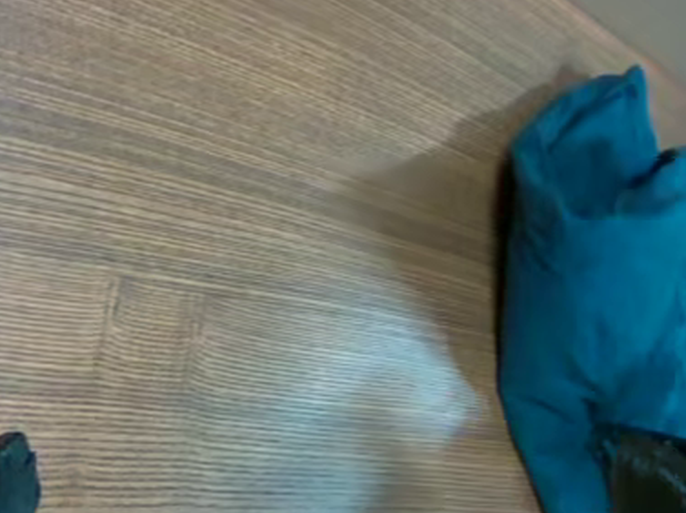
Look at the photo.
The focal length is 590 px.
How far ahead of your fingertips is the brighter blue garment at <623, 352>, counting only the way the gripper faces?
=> Approx. 0.190 m.
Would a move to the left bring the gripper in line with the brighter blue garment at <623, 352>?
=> No.
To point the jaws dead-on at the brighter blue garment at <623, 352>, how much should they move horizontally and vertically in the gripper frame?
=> Right: 0.159 m; down: 0.114 m.
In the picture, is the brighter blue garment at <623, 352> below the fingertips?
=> No.
